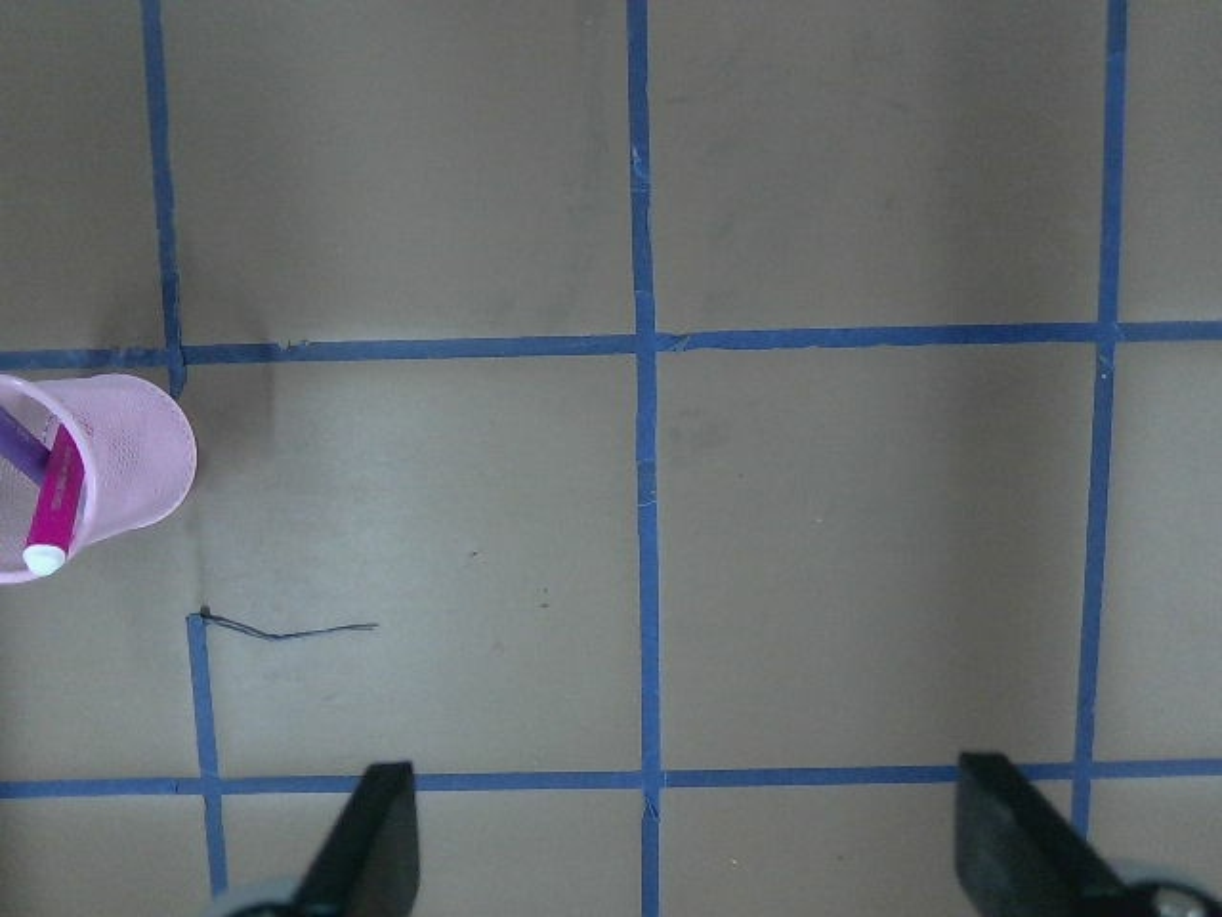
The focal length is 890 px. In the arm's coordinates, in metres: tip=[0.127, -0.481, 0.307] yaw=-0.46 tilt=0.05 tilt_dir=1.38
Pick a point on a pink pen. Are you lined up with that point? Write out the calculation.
Pink pen: pixel (52, 520)
Going straight down, the gripper lands at: (646, 527)
Gap right in the image ~ -0.253 m
Gap up in the image ~ 0.022 m
Image right, in the arm's axes = (cos(yaw), sin(yaw)) = (cos(-0.46), sin(-0.46)) = (0.896, -0.444)
Image up, in the arm's axes = (-sin(yaw), cos(yaw)) = (0.444, 0.896)
Move = gap right * image right + gap up * image up = -0.253 * (0.896, -0.444) + 0.022 * (0.444, 0.896) = (-0.217, 0.132) m
Target = tip + move = (0.127, -0.481) + (-0.217, 0.132) = (-0.090, -0.349) m
Distance to move = sqrt((-0.217)**2 + 0.132**2) = 0.254 m
Lined up (within 0.02 m)? 0.254 >= 0.02, so no
